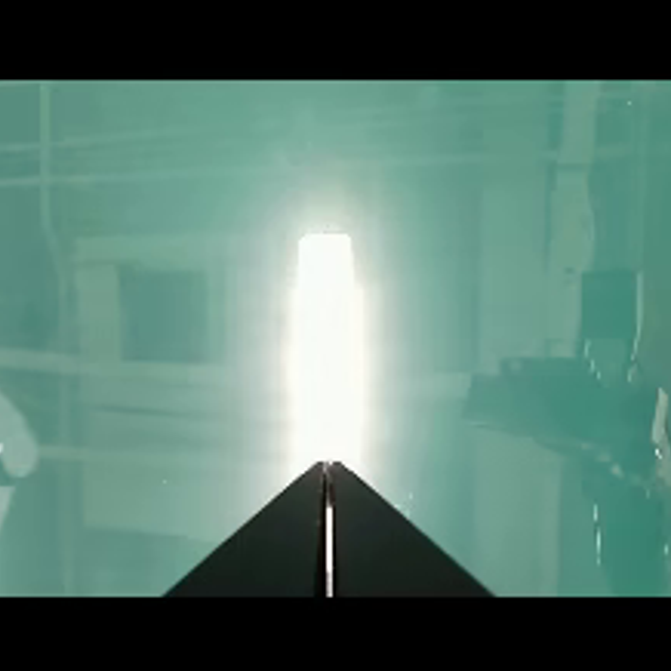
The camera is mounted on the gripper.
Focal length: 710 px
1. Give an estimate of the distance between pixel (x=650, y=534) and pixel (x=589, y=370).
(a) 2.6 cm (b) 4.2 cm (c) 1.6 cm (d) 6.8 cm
(d) 6.8 cm
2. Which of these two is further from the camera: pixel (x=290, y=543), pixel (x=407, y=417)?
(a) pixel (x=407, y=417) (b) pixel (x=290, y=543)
(a) pixel (x=407, y=417)
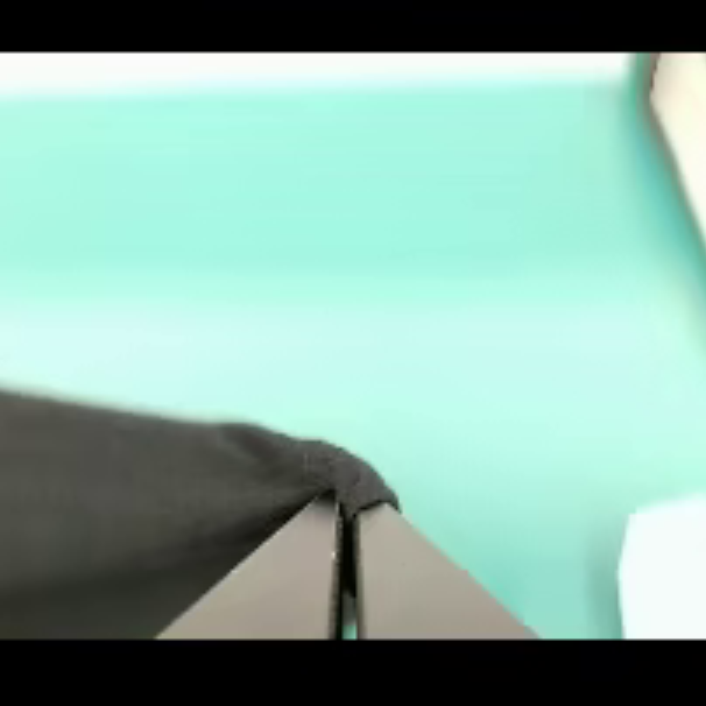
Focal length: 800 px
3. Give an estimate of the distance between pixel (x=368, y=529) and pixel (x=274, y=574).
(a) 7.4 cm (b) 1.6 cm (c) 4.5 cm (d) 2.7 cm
(d) 2.7 cm
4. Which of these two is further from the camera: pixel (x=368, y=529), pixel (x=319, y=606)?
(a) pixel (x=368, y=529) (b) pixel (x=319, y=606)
(a) pixel (x=368, y=529)
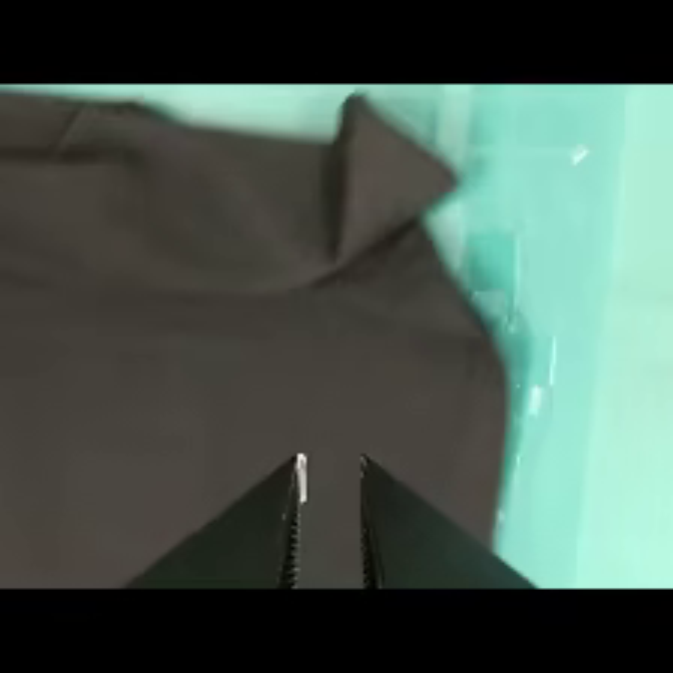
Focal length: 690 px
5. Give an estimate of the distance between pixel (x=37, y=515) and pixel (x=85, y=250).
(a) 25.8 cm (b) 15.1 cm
(b) 15.1 cm
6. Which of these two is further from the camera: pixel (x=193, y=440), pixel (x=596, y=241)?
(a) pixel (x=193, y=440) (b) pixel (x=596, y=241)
(a) pixel (x=193, y=440)
